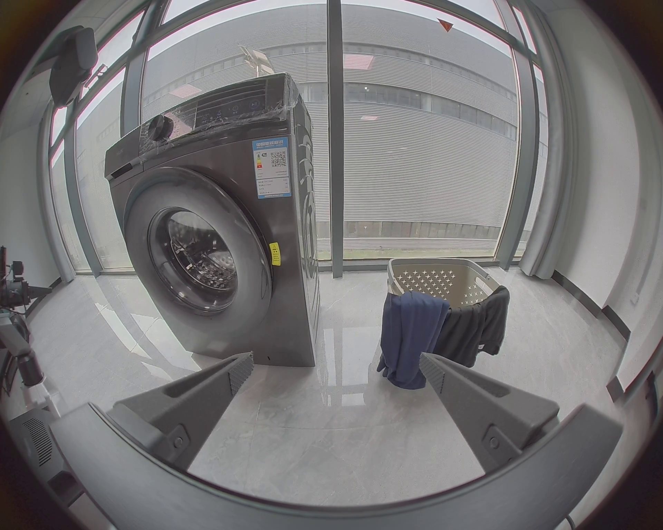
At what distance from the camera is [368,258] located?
1.29 metres

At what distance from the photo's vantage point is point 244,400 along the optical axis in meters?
0.49

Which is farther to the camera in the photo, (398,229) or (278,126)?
(398,229)

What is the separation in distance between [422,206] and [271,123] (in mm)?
1132

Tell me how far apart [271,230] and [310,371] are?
1.757ft

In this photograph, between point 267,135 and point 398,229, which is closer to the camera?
point 267,135

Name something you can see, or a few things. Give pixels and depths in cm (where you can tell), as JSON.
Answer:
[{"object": "basket", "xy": [441, 279], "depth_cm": 66.5}, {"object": "black garment", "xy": [477, 330], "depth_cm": 42.2}, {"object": "white wall", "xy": [621, 206]}, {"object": "blue garment", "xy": [409, 335], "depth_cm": 41.7}]

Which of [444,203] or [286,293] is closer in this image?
[286,293]

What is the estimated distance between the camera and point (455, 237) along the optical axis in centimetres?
122.9

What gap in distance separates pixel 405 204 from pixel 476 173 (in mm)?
619

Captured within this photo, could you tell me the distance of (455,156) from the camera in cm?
94.5

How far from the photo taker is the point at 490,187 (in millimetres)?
1030

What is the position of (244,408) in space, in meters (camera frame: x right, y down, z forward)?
(-0.293, 0.482, 0.467)

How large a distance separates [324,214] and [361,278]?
1.553 feet

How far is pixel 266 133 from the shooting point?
26.3 cm

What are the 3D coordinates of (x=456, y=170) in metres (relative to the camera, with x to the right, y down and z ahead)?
(0.847, -0.641, 0.991)

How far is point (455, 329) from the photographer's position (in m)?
0.43

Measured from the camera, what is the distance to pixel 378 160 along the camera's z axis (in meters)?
0.98
